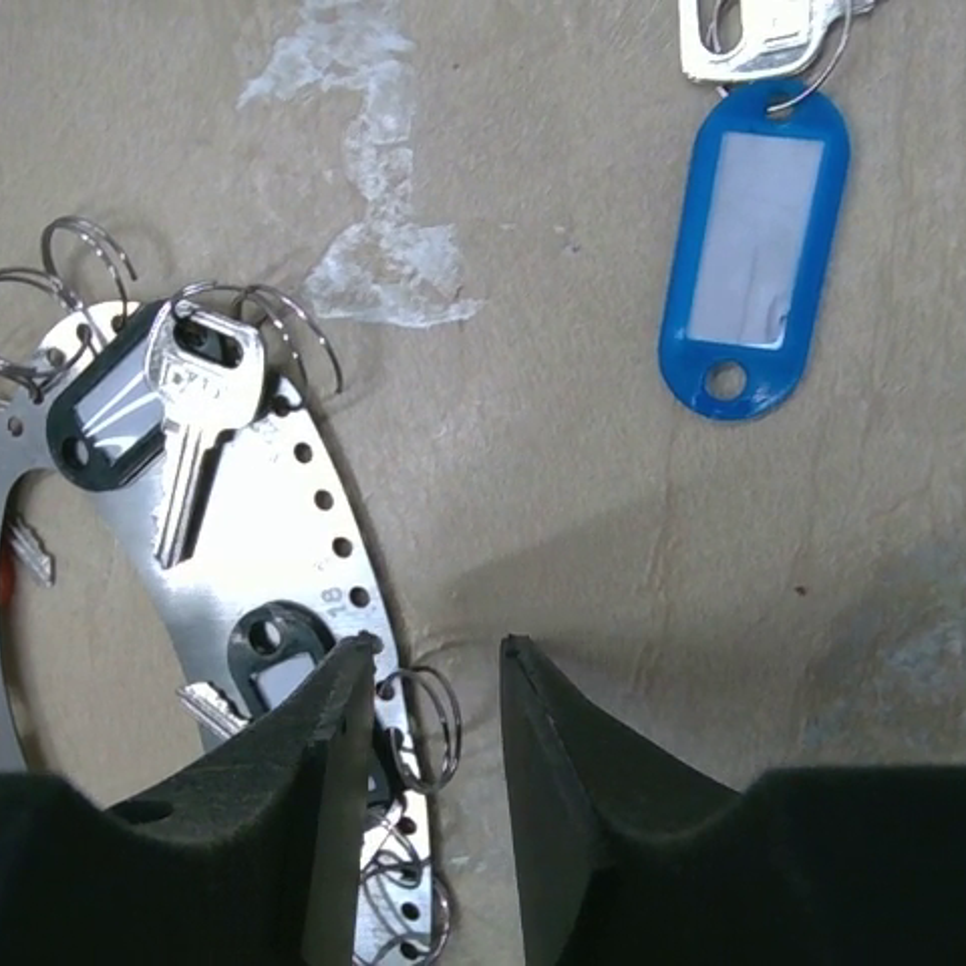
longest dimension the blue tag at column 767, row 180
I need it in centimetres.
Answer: close to 4.9 cm
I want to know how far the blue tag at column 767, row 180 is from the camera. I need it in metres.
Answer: Roughly 0.124 m.
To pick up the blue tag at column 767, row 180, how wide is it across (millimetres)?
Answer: Around 21 mm across.
